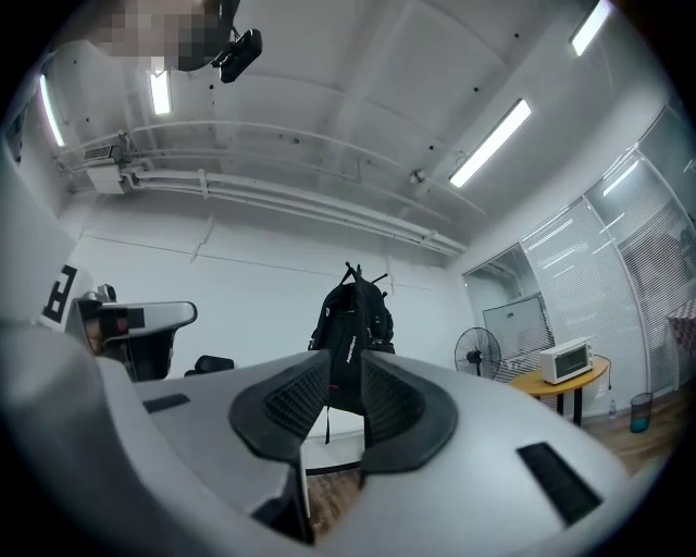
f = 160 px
Range to the point at (308, 175)? A rough figure will do. Answer in a sentence.
Answer: The depth is 2.3 m.
Distance of the point at (276, 208) from the lens? A rough figure will do. Answer in a sentence.
Answer: It's 1.7 m away.
I'd like to know the distance between the point at (443, 234) and the point at (300, 341). A rough figure will do. Tell me briefly.
Answer: About 3.0 m apart.
